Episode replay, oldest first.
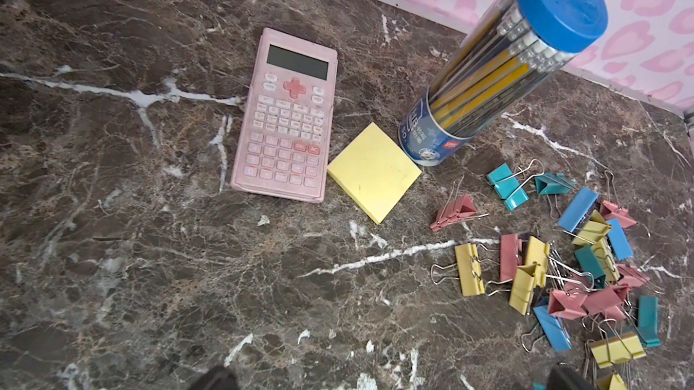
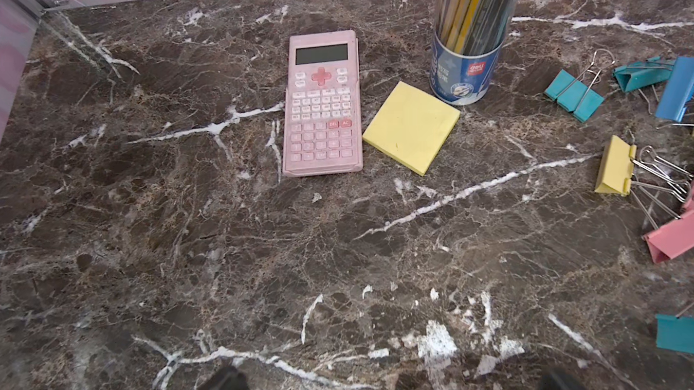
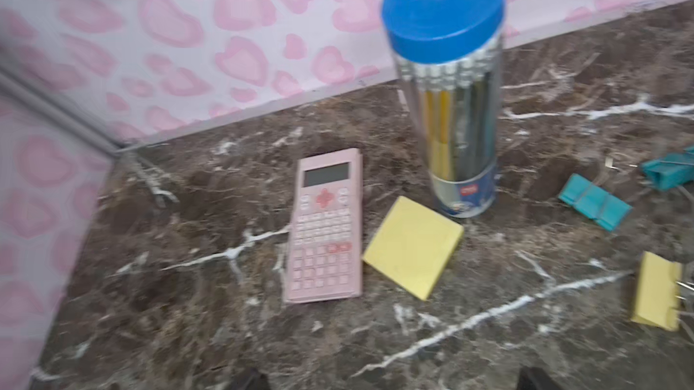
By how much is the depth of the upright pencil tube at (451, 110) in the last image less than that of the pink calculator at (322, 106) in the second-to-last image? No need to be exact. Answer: 15cm.
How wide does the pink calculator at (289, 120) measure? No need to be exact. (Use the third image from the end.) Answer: 8cm.
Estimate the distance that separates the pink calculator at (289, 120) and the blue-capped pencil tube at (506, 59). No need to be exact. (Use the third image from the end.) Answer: 20cm.
